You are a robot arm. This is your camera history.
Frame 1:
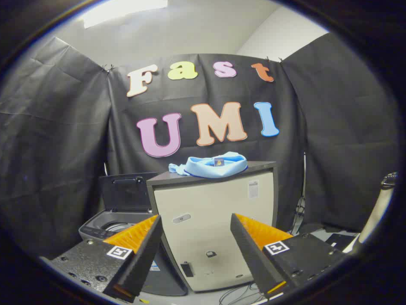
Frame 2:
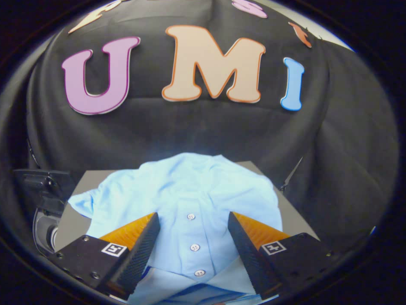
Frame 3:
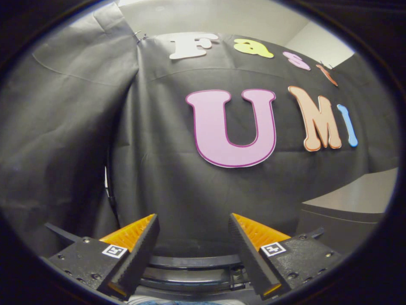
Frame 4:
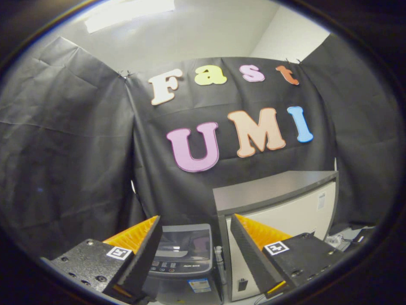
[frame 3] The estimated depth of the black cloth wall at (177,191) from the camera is 34 cm.
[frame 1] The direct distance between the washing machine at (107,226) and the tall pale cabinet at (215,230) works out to 57 cm.
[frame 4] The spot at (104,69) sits 67 cm from the camera.
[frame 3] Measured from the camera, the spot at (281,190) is 34 cm away.
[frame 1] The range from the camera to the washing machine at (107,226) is 50 cm.
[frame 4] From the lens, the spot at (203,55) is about 87 cm away.
